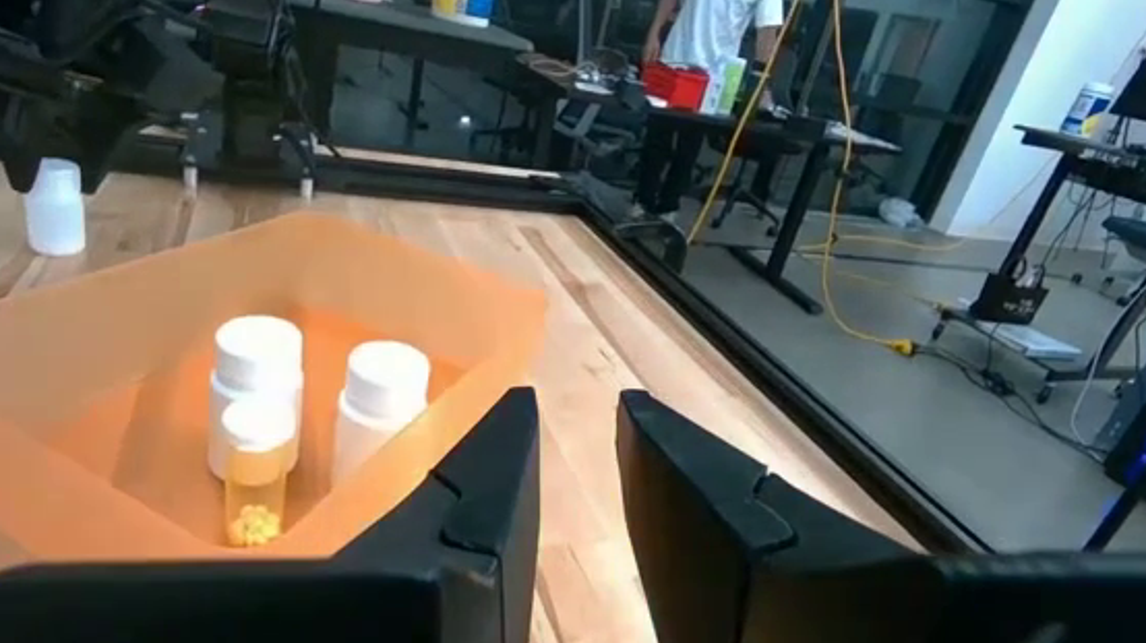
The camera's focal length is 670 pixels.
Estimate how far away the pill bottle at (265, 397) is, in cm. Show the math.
Real span ≈ 3.6 cm
Edges: (209, 396), (300, 398)
Span in the image = √((300 − 209)² + (398 − 396)²) = 91 px
Distance from the camera = focal length × real span ÷ span in the image = 670 × 3.6 ÷ 91 = 26.5 cm
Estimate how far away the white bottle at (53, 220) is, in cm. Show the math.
Real span ≈ 6.5 cm
Edges: (53, 160), (53, 255)
Span in the image = 255 − 160 = 95 px
Distance from the camera = focal length × real span ÷ span in the image = 670 × 6.5 ÷ 95 = 45.8 cm
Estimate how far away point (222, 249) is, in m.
0.390
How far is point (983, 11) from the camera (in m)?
3.919
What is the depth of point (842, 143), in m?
2.980
